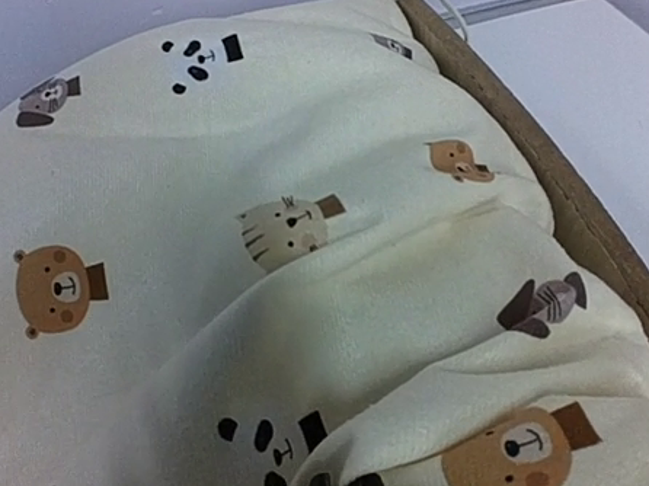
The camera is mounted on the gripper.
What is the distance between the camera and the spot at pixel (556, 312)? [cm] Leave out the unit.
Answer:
11.6
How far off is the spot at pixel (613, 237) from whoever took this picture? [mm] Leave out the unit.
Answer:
167
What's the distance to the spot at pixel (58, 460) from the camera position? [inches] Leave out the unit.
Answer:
5.4
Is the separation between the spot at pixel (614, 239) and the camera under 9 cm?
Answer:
no
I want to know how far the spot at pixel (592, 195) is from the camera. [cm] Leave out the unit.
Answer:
18.0
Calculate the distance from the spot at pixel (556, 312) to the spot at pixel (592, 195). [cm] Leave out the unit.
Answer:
8.9
